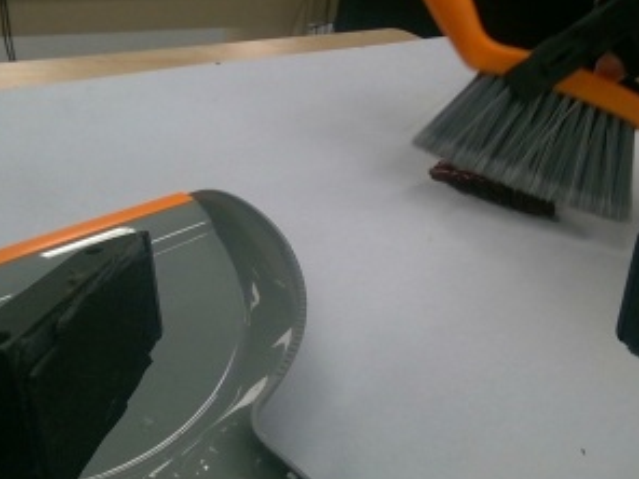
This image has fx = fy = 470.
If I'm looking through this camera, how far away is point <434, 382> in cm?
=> about 19.9 cm
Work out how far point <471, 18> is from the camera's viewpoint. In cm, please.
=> about 27.5 cm
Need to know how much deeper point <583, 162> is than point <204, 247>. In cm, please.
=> about 4.0 cm
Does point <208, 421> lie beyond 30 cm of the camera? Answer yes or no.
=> no
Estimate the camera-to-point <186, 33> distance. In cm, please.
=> about 158.9 cm
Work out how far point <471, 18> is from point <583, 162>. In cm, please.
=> about 11.0 cm
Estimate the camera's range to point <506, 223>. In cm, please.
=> about 30.6 cm
